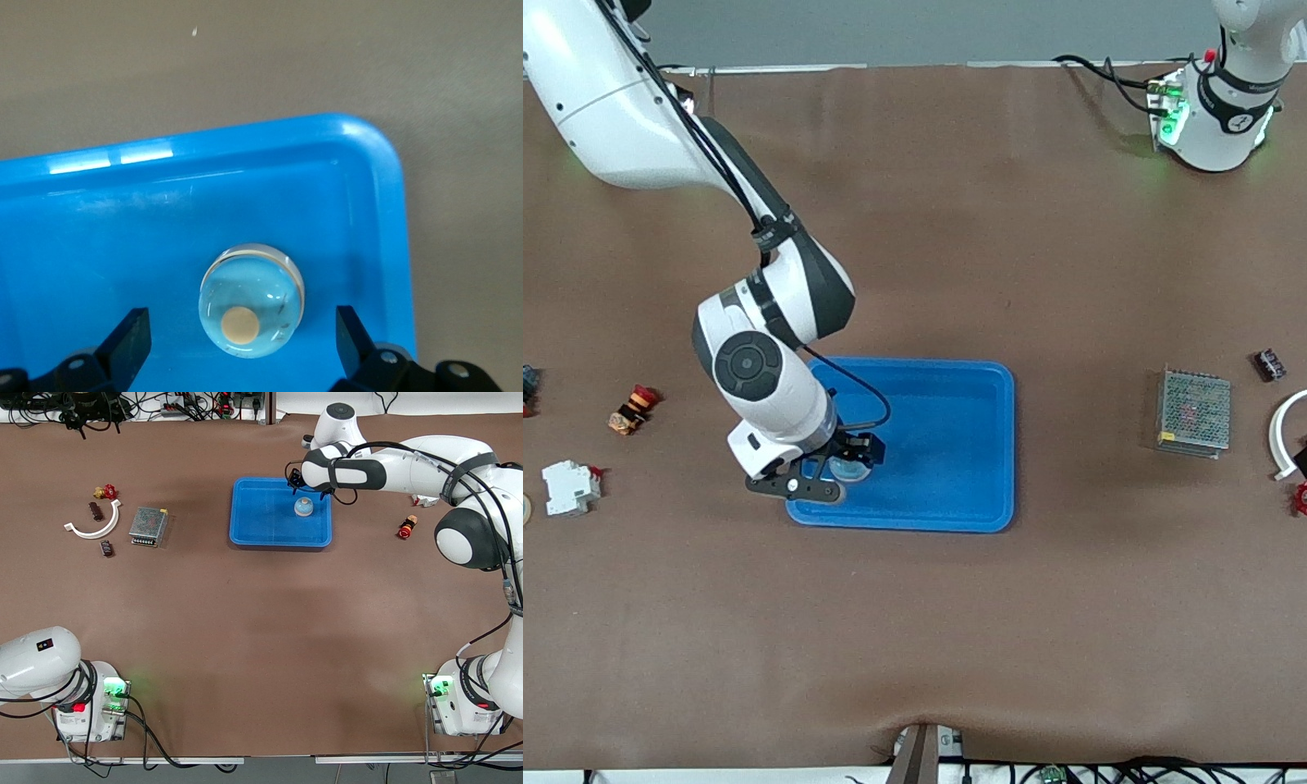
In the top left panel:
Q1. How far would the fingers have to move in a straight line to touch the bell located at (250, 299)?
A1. about 0.3 in

